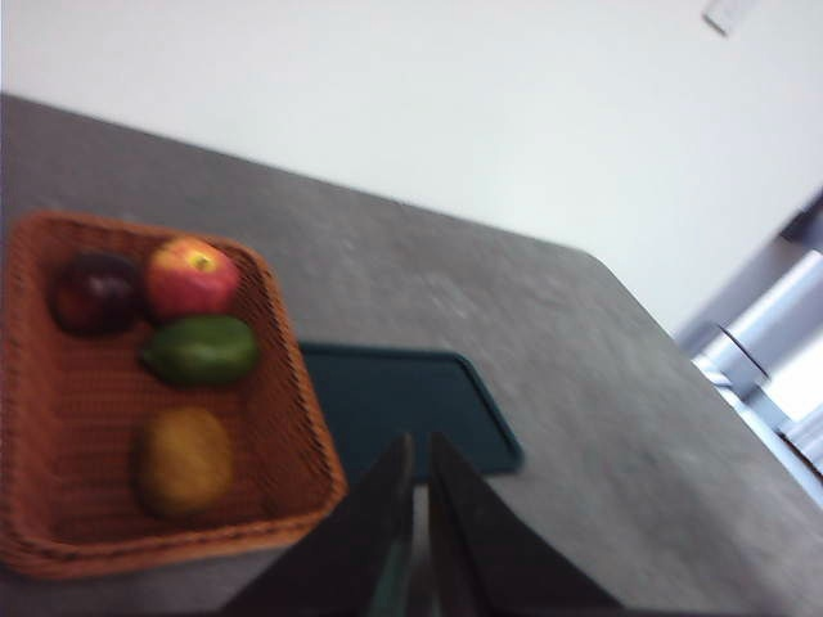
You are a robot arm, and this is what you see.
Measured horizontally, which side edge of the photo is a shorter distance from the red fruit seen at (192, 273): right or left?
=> left
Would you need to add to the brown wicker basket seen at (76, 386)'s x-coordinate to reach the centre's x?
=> yes
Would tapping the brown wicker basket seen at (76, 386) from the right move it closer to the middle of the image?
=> no
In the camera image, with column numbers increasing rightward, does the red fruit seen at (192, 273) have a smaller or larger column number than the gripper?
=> smaller
